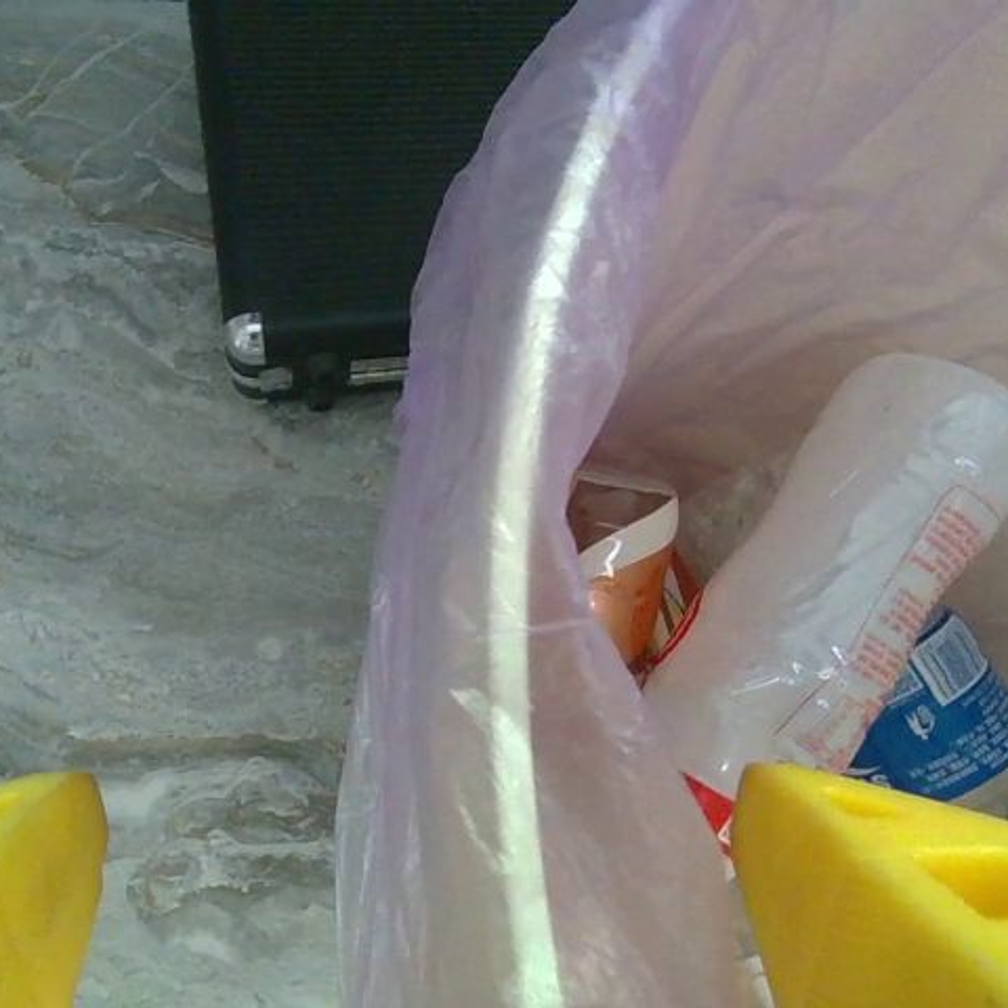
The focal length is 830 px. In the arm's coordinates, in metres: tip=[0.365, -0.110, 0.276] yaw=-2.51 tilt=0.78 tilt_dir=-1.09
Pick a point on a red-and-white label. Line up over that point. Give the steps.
Red-and-white label: at (910, 612)
Where the gripper would land: (325, 794)
Offset right in the picture ≈ 0.147 m
Offset up in the picture ≈ 0.046 m
Picture right, in the arm's axes = (cos(yaw), sin(yaw)) = (cos(-2.51), sin(-2.51)) = (-0.807, -0.590)
Picture up, in the arm's axes = (-sin(yaw), cos(yaw)) = (0.590, -0.807)
Move = offset right * picture right + offset up * picture up = 0.147 * (-0.807, -0.590) + 0.046 * (0.590, -0.807) = (-0.091, -0.124) m
Goal = tip + move = (0.365, -0.110) + (-0.091, -0.124) = (0.274, -0.234) m
Length of the move = sqrt((-0.091)^2 + (-0.124)^2) = 0.154 m
Lined up before the move (within 0.02 m)? 0.154 >= 0.02, so no
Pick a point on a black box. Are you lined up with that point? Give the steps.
Black box: at (351, 192)
Where the gripper would land: (325, 794)
Offset right in the picture ≈ 0.002 m
Offset up in the picture ≈ 0.239 m
Picture right, in the arm's axes = (cos(yaw), sin(yaw)) = (cos(-2.51), sin(-2.51)) = (-0.807, -0.590)
Picture up, in the arm's axes = (-sin(yaw), cos(yaw)) = (0.590, -0.807)
Move = offset right * picture right + offset up * picture up = 0.002 * (-0.807, -0.590) + 0.239 * (0.590, -0.807) = (0.139, -0.194) m
Goal = tip + move = (0.365, -0.110) + (0.139, -0.194) = (0.504, -0.304) m
Length of the move = sqrt(0.139^2 + (-0.194)^2) = 0.239 m
Lined up (within 0.02 m)? 0.239 >= 0.02, so no
